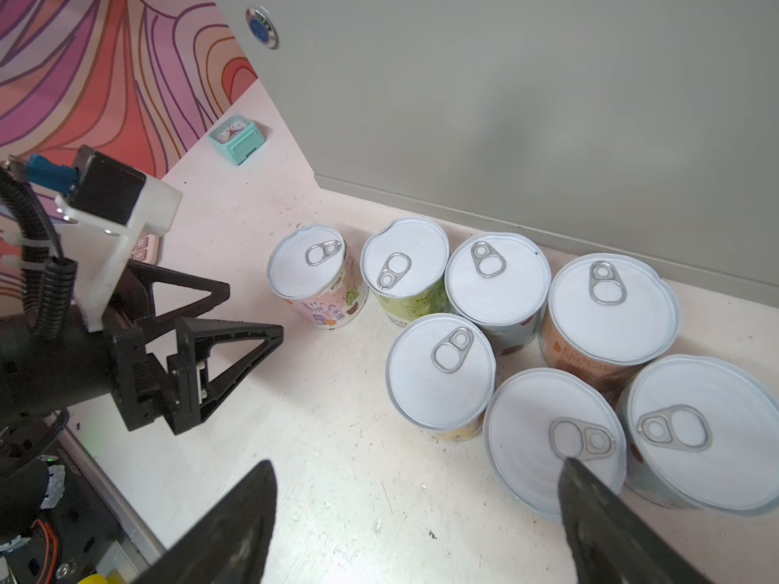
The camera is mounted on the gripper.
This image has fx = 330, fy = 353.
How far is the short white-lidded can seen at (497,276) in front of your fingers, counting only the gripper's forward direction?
15.6 cm

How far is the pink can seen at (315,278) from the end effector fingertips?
21.1 cm

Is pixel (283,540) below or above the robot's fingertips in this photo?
below

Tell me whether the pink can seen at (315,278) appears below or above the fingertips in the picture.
above

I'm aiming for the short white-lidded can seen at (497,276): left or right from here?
right

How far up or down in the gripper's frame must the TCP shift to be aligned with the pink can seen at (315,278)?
down 3.0 cm

